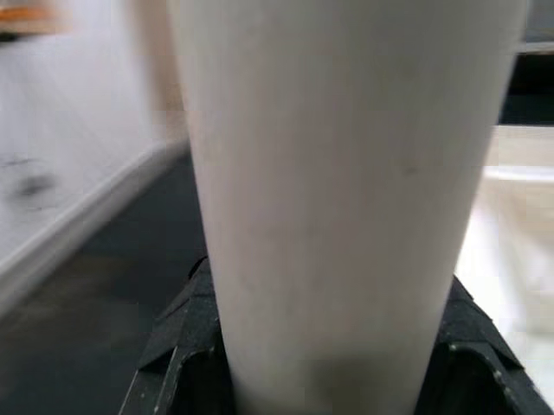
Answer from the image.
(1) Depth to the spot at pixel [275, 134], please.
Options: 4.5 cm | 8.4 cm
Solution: 4.5 cm
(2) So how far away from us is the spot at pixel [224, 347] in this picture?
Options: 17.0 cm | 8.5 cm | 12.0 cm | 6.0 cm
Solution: 6.0 cm
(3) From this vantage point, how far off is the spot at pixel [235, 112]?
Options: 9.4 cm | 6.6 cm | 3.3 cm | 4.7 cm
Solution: 4.7 cm
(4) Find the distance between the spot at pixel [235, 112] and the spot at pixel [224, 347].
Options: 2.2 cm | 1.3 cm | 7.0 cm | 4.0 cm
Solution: 4.0 cm
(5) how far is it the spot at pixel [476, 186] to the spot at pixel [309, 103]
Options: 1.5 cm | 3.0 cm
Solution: 3.0 cm
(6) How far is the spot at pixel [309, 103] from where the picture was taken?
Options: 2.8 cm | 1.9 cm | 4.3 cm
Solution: 4.3 cm
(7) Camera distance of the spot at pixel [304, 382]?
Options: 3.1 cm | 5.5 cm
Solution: 5.5 cm
